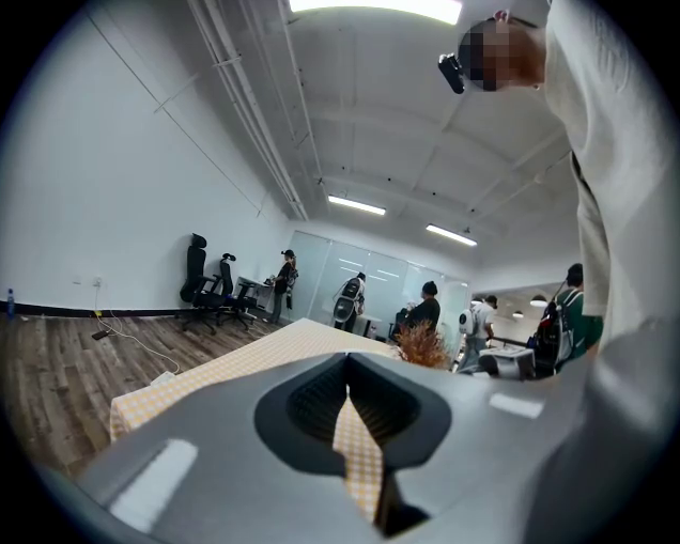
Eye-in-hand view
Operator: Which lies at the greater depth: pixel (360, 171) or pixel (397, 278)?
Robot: Pixel (397, 278).
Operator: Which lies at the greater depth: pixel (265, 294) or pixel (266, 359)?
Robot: Pixel (265, 294).
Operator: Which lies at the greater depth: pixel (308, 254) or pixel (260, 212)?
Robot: Pixel (308, 254).
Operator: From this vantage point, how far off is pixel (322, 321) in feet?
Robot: About 12.4 ft.
